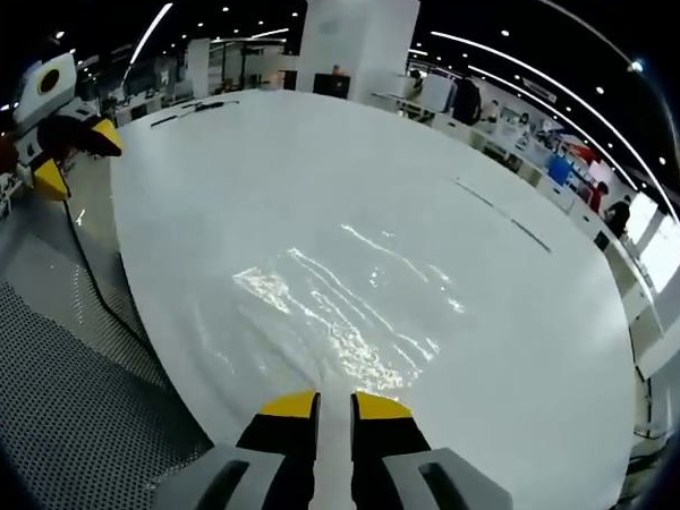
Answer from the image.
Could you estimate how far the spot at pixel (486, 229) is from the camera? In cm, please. 35.6
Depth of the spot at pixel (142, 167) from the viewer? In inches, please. 14.1
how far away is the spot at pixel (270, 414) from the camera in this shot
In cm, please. 7.4
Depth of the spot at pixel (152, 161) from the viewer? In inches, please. 14.9
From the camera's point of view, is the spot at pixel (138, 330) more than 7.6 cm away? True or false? true
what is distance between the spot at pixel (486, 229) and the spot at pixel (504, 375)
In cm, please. 26.2
